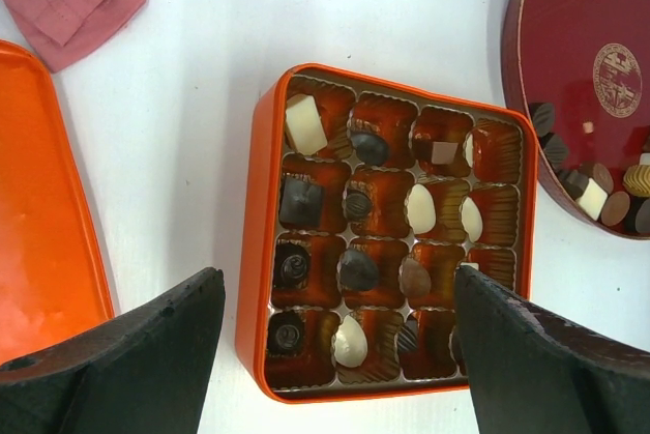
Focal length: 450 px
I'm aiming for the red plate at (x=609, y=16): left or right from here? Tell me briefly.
Right, I think.
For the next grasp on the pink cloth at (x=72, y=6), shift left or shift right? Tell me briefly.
I'm going with left.
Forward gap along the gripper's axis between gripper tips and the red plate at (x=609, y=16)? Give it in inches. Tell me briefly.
It's 13.0 inches.
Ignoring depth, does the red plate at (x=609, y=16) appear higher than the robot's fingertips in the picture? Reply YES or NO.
YES.
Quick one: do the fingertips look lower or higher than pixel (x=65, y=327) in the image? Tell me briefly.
In the image, the fingertips appear higher than pixel (x=65, y=327).
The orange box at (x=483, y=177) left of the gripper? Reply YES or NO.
NO.
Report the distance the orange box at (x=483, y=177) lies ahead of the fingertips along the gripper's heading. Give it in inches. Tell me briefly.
5.7 inches forward.
